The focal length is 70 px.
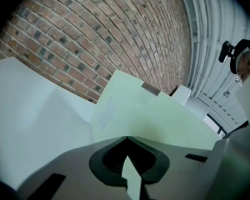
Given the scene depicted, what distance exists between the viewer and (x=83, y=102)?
39.2 cm

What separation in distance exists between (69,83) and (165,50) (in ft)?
2.969

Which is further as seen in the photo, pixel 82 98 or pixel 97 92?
pixel 97 92

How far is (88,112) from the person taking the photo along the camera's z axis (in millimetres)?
366

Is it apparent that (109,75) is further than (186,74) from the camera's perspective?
No

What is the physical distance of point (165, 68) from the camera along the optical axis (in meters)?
0.703

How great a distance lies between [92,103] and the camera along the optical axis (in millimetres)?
473

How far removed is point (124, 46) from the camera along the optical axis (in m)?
0.388

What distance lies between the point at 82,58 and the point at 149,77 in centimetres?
62.2

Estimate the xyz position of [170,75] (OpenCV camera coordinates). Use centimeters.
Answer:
(69.3, -38.9, 85.2)

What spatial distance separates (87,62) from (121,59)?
9.03 inches

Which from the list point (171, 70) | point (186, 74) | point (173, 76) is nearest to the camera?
point (171, 70)

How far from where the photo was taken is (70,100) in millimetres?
313

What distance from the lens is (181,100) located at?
1.006m

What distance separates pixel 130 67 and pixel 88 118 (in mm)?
466

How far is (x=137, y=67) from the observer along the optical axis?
0.529 metres

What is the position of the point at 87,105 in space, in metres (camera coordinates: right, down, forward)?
(-0.254, 0.032, 0.410)
